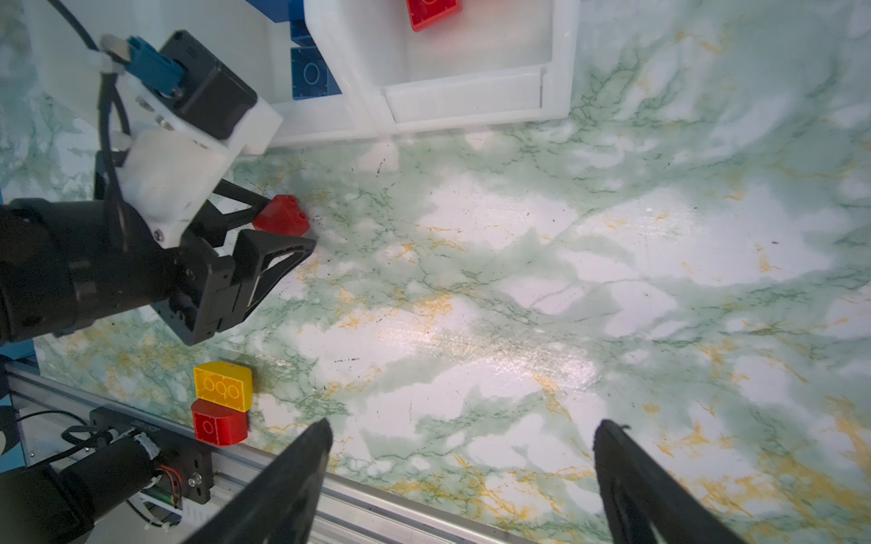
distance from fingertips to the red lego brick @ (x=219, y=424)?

338 millimeters

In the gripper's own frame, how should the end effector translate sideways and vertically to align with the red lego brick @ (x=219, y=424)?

Left 240 millimeters; down 185 millimeters

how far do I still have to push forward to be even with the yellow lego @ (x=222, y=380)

162 millimeters

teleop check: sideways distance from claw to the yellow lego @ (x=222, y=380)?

Left 232 millimeters

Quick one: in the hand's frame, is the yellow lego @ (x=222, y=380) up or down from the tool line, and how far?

Down 143 millimeters

